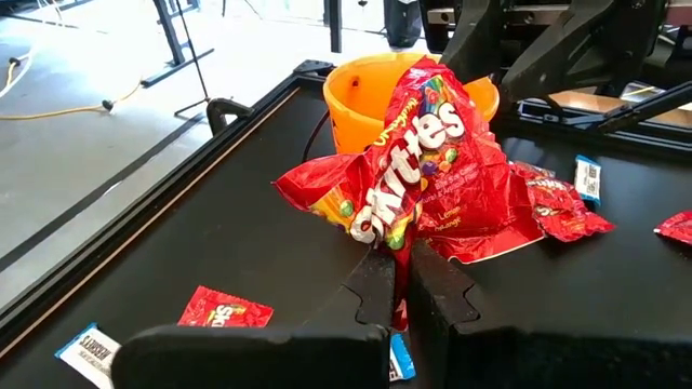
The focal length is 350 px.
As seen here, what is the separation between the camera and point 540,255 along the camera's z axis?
0.370 meters

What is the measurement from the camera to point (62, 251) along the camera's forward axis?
1.455m

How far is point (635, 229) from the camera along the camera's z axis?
0.396 meters

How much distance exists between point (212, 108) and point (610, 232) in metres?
0.570

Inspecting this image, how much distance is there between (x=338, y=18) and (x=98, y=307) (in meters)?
2.143

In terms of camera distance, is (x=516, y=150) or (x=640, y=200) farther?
(x=516, y=150)

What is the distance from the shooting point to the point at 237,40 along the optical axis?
3191 mm

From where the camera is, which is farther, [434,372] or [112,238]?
[112,238]

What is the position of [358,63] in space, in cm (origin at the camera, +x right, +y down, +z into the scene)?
(1.1, -16.2, 41.8)

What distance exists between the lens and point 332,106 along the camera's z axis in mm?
338

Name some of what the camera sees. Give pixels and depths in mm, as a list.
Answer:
- bar (89, 348): 291 mm
- small red packet (225, 310): 314 mm

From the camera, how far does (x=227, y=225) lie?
0.405 meters

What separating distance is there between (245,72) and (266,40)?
2.224 feet

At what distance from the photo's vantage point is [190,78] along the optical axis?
2.628 meters

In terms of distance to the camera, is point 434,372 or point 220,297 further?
point 220,297

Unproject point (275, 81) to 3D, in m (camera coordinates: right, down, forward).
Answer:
(-0.553, -0.871, 2.608)

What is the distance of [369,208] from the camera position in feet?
0.315

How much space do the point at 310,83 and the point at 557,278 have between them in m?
0.506
